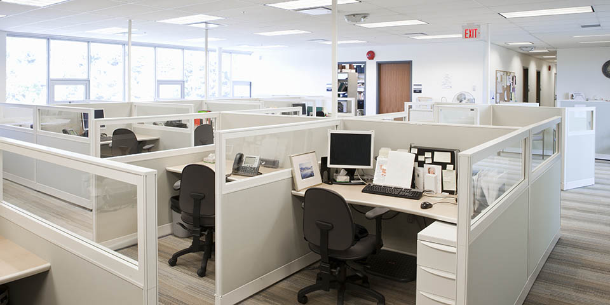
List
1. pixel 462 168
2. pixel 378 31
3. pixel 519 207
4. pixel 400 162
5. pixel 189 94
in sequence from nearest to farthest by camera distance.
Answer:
1. pixel 462 168
2. pixel 519 207
3. pixel 400 162
4. pixel 378 31
5. pixel 189 94

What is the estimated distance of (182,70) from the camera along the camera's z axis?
38.6ft

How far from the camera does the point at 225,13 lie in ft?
20.7

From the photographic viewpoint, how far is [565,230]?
4.41 meters

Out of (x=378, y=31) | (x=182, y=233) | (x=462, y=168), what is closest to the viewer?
(x=462, y=168)

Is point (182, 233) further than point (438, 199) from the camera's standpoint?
Yes

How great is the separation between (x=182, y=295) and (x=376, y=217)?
1363mm

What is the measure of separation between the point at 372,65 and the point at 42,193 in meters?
9.44

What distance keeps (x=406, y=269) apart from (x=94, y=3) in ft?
15.6

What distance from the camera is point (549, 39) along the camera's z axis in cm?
934

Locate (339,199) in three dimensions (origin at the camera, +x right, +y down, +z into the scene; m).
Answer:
(0.20, 0.27, 2.66)

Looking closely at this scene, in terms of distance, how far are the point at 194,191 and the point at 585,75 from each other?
10.9 metres

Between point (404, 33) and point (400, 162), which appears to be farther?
point (404, 33)

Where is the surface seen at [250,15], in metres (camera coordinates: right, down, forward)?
(-0.76, -1.89, 6.43)

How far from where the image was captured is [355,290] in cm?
312

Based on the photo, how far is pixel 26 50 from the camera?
909cm

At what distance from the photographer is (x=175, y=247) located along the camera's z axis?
153 inches

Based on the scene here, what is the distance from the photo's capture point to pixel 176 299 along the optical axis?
2.97 metres

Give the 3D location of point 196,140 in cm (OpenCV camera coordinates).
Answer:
(-122, -14, 522)

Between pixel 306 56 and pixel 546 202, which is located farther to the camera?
pixel 306 56

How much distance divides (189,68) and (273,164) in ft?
30.8

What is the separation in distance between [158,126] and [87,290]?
336cm

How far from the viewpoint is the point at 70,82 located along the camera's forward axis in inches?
381
